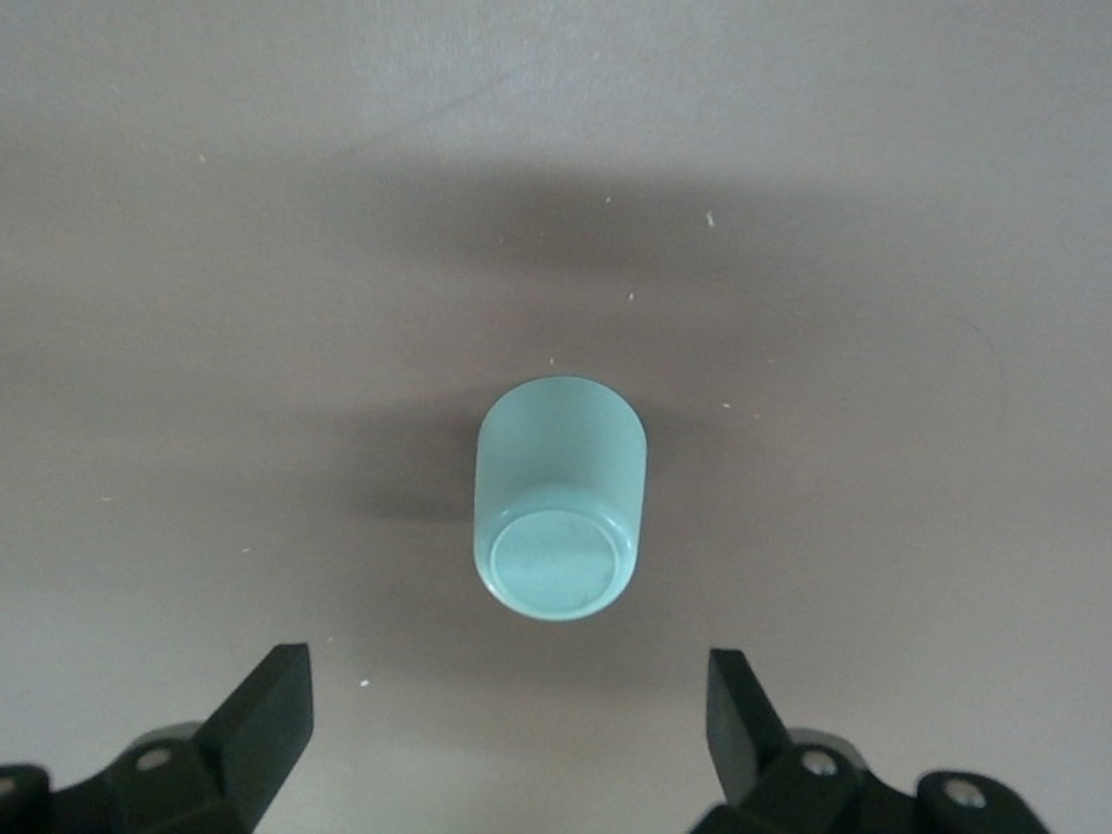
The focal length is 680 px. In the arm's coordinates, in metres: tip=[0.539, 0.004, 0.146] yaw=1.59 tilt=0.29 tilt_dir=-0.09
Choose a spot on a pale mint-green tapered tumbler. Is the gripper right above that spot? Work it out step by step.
Pale mint-green tapered tumbler: at (562, 442)
Going straight down, the gripper lands at: (531, 528)
Offset right in the picture ≈ 0.010 m
Offset up in the picture ≈ 0.016 m
Picture right, in the arm's axes = (cos(yaw), sin(yaw)) = (cos(1.59), sin(1.59)) = (-0.019, 1.000)
Picture up, in the arm's axes = (-sin(yaw), cos(yaw)) = (-1.000, -0.019)
Move = offset right × picture right + offset up × picture up = 0.010 × (-0.019, 1.000) + 0.016 × (-1.000, -0.019) = (-0.016, 0.010) m
Target = tip + move = (0.539, 0.004) + (-0.016, 0.010) = (0.523, 0.014) m
Length of the move = √((-0.016)² + 0.010²) = 0.019 m
Lined up (within 0.02 m)? 0.019 < 0.02, so yes
